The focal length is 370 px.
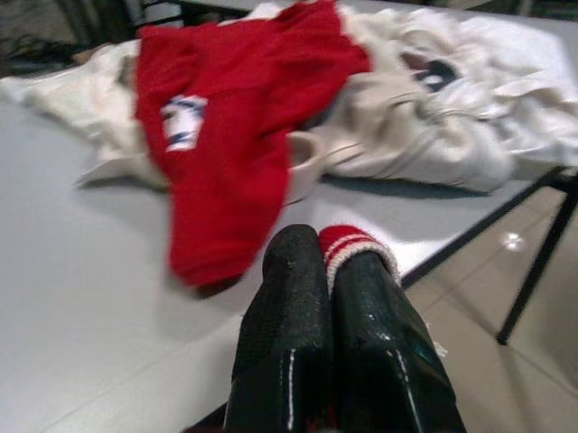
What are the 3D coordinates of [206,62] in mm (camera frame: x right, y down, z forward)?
(-78, -148, 340)

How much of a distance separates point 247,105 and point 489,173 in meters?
0.174

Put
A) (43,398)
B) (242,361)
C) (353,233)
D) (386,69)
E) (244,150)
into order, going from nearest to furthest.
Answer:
(242,361), (353,233), (43,398), (244,150), (386,69)

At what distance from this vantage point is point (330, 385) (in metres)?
0.061

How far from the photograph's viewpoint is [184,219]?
0.221m

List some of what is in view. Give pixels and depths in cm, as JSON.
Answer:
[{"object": "red shirt", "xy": [226, 134], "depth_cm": 23.0}, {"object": "white garment", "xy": [433, 118], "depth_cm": 27.0}]

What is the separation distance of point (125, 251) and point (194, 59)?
0.192 metres

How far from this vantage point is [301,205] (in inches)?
10.92

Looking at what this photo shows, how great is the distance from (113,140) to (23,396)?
0.826ft

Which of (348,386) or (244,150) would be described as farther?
(244,150)

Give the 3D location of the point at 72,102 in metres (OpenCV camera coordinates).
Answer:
(-0.262, -0.143, 0.439)

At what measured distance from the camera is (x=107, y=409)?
6.76 inches

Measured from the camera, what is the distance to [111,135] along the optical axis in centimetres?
36.9

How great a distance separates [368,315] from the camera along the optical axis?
0.062 metres

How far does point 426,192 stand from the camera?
0.280 metres

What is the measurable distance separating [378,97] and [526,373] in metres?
0.869

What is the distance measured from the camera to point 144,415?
0.551 ft

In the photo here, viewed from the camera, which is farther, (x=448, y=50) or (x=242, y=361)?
(x=448, y=50)
